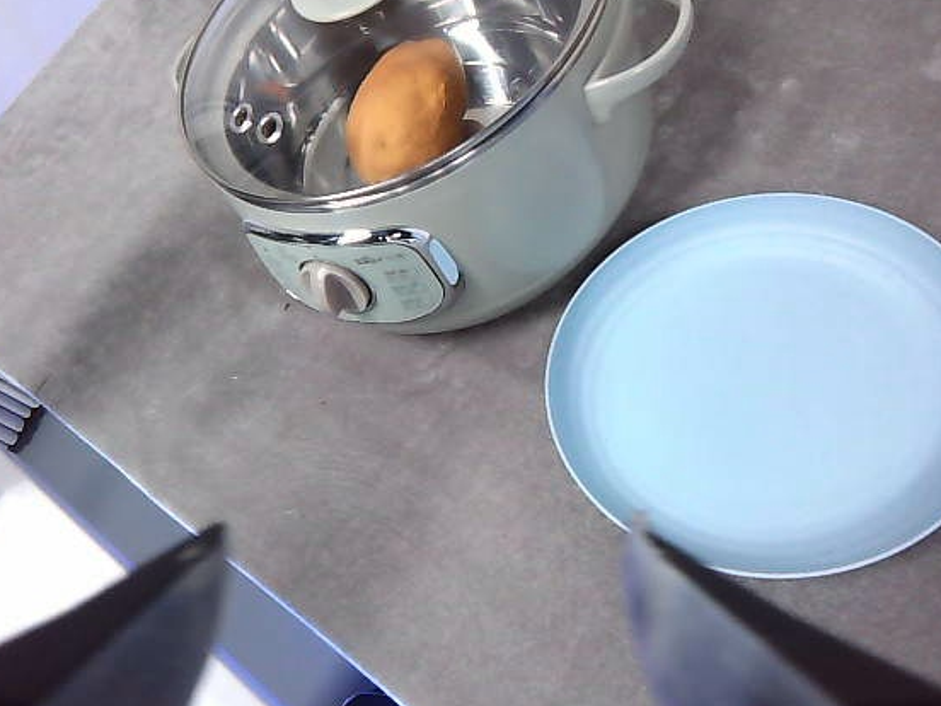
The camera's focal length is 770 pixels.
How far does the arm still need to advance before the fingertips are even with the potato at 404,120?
I'd say 32.6 cm.
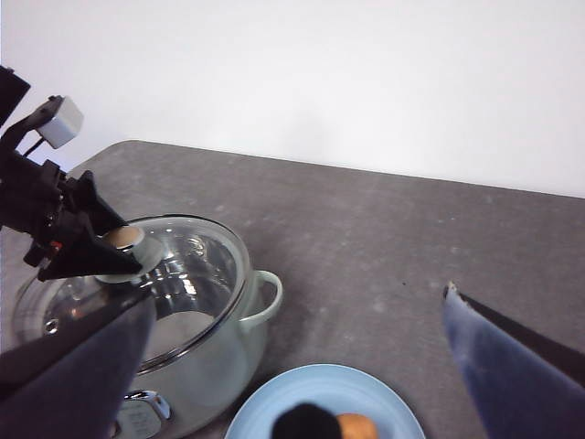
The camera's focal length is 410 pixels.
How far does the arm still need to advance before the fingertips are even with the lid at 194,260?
I'd say 35.9 cm.
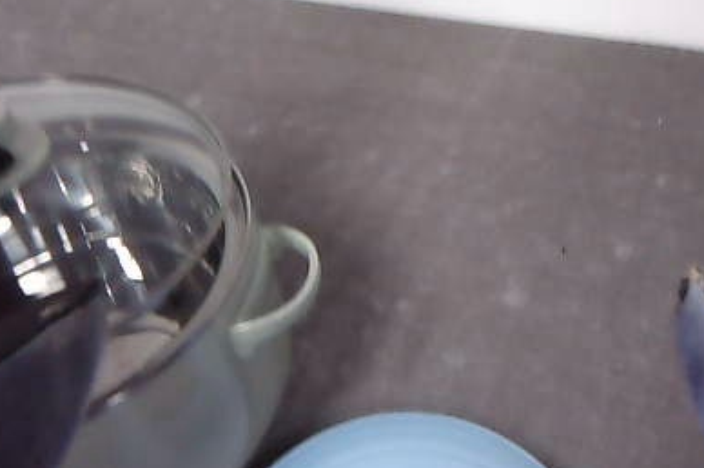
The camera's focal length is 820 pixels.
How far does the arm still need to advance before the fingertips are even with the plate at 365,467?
I'd say 24.3 cm.
